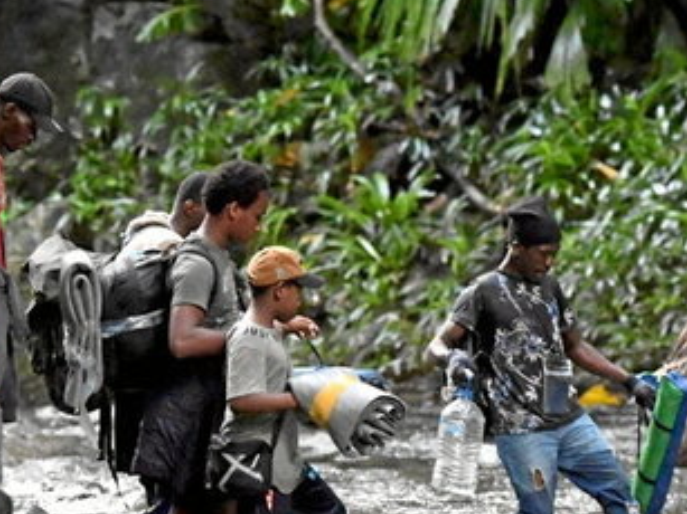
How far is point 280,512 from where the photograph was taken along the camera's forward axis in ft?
53.9

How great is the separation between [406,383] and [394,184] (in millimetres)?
5665

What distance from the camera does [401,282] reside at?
1349 inches

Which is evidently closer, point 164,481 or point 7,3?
point 164,481

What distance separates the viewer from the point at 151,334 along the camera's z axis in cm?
1652

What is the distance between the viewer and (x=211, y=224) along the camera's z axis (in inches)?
644

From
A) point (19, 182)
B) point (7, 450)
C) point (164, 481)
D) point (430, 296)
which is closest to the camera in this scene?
point (164, 481)

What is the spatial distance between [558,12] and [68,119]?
18.2ft

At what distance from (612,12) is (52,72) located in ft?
24.0

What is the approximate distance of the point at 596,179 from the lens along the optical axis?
114 ft

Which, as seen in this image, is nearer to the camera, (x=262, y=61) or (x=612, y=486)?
(x=612, y=486)

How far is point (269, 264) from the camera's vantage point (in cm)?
1588

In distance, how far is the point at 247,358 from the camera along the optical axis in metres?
15.9

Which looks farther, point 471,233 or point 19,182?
point 19,182

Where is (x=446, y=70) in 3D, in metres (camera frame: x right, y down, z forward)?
(0.85, -1.55, 38.69)

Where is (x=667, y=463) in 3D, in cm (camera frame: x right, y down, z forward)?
(121, 77, 1754)

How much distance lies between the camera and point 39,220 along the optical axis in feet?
128

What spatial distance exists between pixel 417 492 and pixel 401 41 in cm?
1459

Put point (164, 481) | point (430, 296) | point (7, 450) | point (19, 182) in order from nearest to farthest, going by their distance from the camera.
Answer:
point (164, 481)
point (7, 450)
point (430, 296)
point (19, 182)

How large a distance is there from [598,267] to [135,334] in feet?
50.6

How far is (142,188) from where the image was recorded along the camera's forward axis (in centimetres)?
3969

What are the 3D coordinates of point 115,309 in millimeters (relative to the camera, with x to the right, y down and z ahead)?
(-807, 186, 16545)

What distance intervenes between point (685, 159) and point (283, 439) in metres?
17.4
